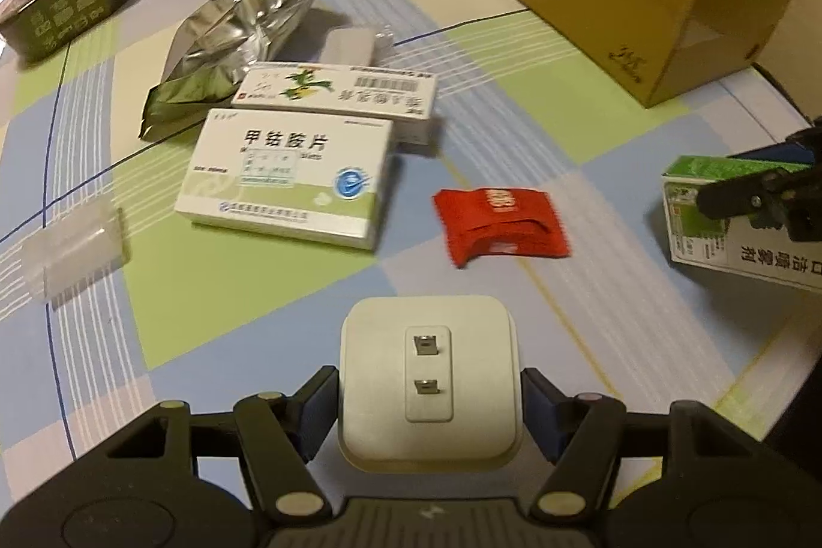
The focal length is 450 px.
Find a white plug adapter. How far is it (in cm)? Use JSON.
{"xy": [429, 368], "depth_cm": 13.0}
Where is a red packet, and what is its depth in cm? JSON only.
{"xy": [516, 221], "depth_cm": 24.2}
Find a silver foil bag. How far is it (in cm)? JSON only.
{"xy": [246, 24], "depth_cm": 27.2}
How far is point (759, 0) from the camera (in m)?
0.250
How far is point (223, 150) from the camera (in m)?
0.236
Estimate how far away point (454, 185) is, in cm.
27.1
